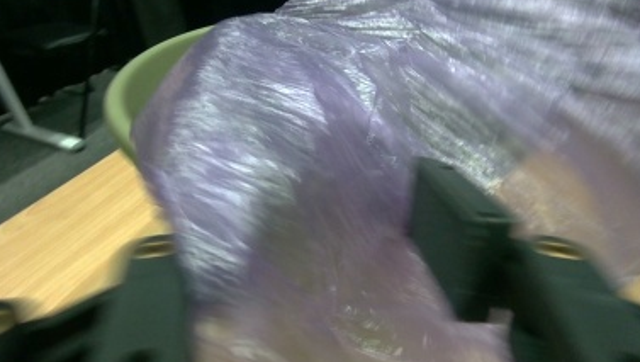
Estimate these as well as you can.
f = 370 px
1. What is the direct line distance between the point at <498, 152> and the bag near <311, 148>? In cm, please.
6.3 centimeters or so.
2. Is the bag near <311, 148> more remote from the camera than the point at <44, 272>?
No.
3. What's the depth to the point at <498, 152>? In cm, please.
Its depth is about 11.7 centimeters.
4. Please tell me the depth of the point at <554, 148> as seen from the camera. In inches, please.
It's 4.8 inches away.
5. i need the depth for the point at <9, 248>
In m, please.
That's 0.348 meters.
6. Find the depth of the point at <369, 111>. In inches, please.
I'd say 4.0 inches.
